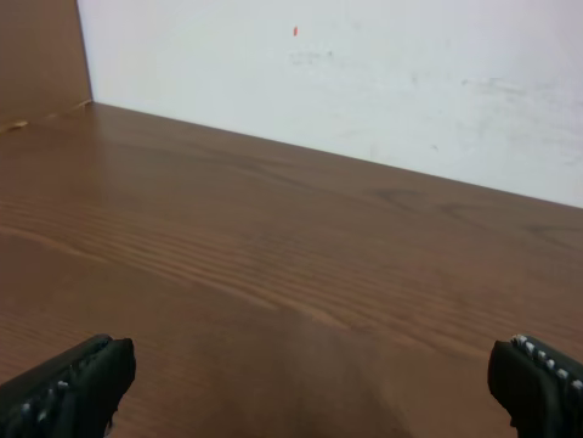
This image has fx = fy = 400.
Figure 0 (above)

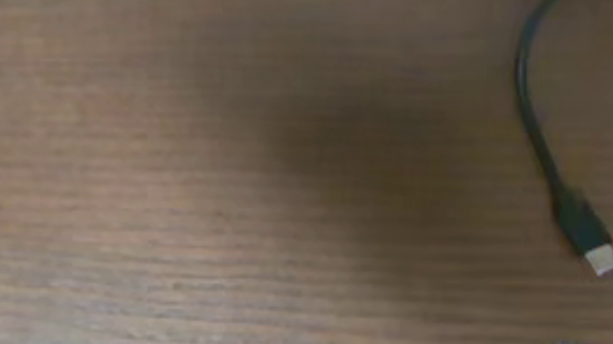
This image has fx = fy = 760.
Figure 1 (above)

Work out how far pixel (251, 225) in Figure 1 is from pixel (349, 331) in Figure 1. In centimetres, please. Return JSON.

{"estimate_cm": 4.7}

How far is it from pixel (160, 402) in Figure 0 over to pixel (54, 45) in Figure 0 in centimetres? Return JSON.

{"estimate_cm": 59.3}

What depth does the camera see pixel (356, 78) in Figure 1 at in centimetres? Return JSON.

{"estimate_cm": 27.6}

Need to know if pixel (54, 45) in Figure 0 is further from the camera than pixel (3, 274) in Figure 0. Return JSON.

{"estimate": true}

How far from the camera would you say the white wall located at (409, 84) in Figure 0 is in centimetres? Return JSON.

{"estimate_cm": 54.4}

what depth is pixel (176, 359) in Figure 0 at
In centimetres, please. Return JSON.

{"estimate_cm": 28.5}

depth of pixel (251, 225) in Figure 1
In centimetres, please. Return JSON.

{"estimate_cm": 26.2}

